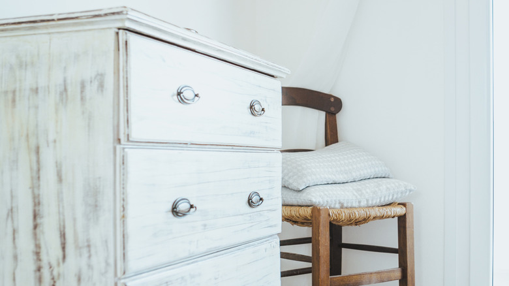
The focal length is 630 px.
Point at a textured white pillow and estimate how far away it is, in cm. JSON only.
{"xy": [349, 194], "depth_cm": 188.5}
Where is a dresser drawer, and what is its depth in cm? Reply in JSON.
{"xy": [208, 109], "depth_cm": 139.7}
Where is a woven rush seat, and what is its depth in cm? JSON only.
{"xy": [342, 214], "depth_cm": 180.9}
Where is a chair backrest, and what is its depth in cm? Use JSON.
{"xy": [318, 105], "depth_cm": 231.9}
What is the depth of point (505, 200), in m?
2.09
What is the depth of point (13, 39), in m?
1.29
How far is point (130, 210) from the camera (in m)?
1.24
